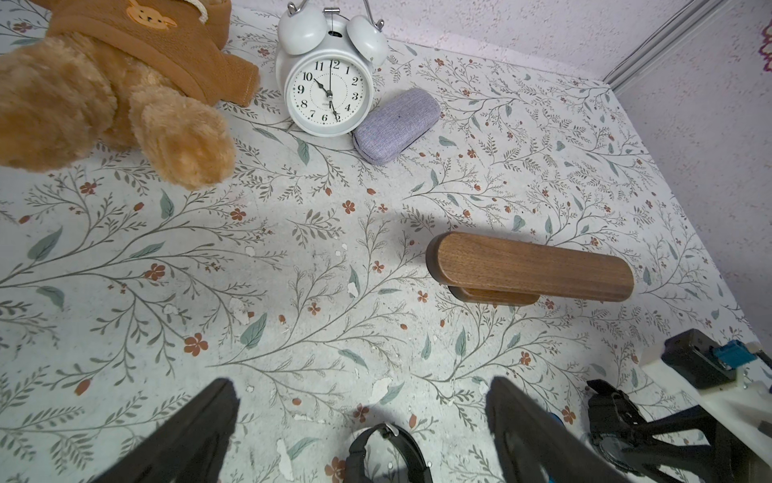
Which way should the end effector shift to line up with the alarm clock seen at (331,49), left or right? From what I can see, left.
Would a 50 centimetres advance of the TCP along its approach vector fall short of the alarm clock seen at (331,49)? No.
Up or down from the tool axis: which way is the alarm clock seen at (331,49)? You'd move up.
